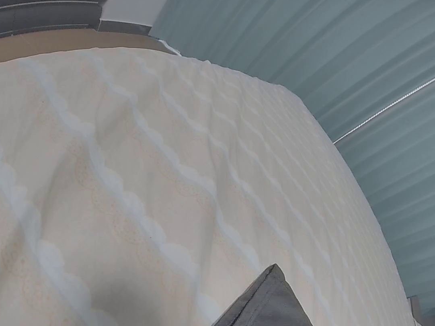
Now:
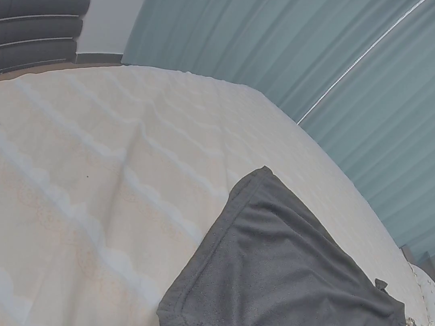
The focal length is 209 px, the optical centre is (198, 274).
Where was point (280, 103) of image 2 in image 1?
[318, 114]
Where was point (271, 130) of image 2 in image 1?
[303, 162]
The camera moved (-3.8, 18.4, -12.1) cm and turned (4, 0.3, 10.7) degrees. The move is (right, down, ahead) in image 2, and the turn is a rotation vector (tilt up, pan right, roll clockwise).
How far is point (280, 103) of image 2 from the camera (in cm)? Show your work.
In image 1: (318, 114)
Lens distortion: too large to triangulate
Depth by eye ≈ 115.6 cm
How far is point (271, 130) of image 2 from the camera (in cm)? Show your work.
In image 1: (303, 162)
Lens distortion: too large to triangulate
Depth by eye ≈ 54.8 cm
